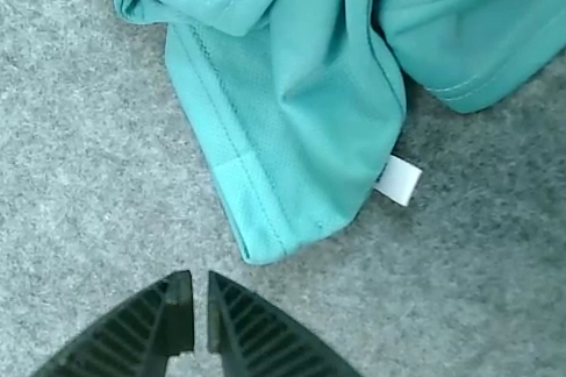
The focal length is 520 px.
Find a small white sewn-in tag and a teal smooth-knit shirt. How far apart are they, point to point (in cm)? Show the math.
Small white sewn-in tag: pixel (398, 182), depth ~ 17.7 cm
Teal smooth-knit shirt: pixel (316, 91), depth ~ 17.8 cm
Gap across the image ~ 4.1 cm
Depth gap = 17.8 - 17.7 = 0.1 cm
Straight-line distance = sqrt(gap across the image**2 + depth gap**2) = sqrt(4.1**2 + 0.1**2) = 4.1 cm
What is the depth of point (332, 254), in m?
0.199
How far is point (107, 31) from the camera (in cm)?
20.5
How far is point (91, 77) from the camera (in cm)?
20.9
